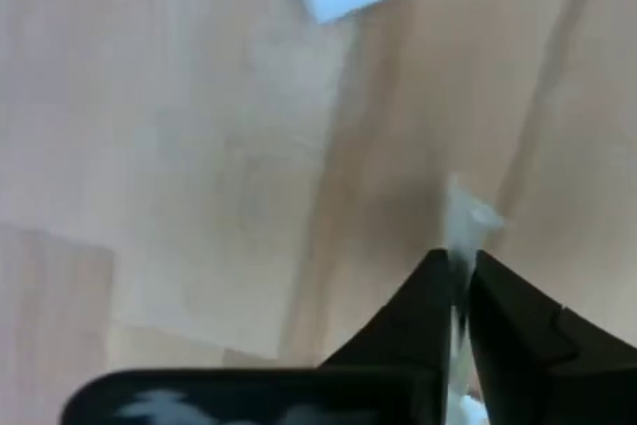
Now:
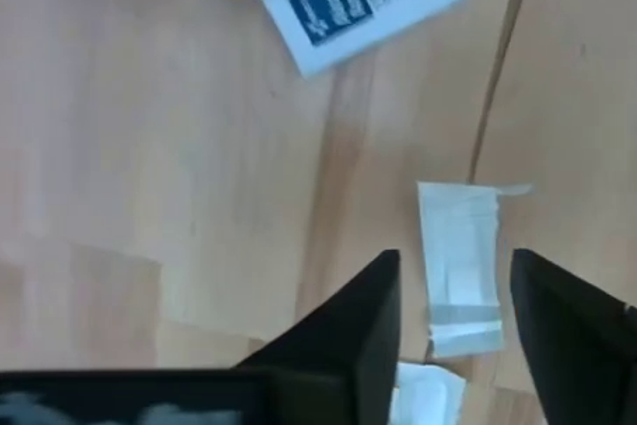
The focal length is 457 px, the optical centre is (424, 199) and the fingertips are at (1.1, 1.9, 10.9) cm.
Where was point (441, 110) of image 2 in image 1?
[487, 81]
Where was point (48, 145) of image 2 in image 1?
out of view
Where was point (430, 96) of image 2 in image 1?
[475, 61]
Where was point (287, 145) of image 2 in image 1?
[288, 111]
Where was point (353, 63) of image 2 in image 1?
[381, 10]
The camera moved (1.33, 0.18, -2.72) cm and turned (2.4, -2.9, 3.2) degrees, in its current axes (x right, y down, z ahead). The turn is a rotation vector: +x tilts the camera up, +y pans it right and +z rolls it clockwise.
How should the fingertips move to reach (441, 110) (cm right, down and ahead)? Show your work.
In image 1: (487, 81)
Lens distortion: small
With the camera's turn undone = (487, 81) rotated by (-2.4, 2.9, -3.2) degrees = (504, 96)
Shift in x = 504 - 441 = 63 px
Pixels from centre = 504 - 424 = 80 px
Depth = (focal length · move right - pixels from centre · move ahead) / shift = (457 · 1.33 - 80 · (-2.72)) / 63 = (607.81 - (-217.6)) / 63 = 825.41 / 63 = 13.1 cm
Right of the camera = (x - centre x) · depth / focal length = (441 - 424) · 13.1 / 457 = 0.5 cm
Down from the camera = (y - centre y) · depth / focal length = (110 - 199) · 13.1 / 457 = -2.6 cm
Offset = (right, down, depth) - fingertips = (0.5, -2.6, 13.1) - (1.1, 1.9, 10.9) = (-0.6, -4.5, 2.2) cm
Would the fingertips close on that exact spot? no
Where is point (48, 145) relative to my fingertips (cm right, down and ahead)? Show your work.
In image 1: out of view, so can't triangulate
Depth ≈ 13.3 cm
Right of the camera ≈ -11.1 cm
Down from the camera ≈ -1.6 cm
Offset = (right, down, depth) - fingertips = (-11.1, -1.6, 13.3) - (1.1, 1.9, 10.9) = (-12.2, -3.5, 2.4) cm
Would the fingertips close on that exact spot? no
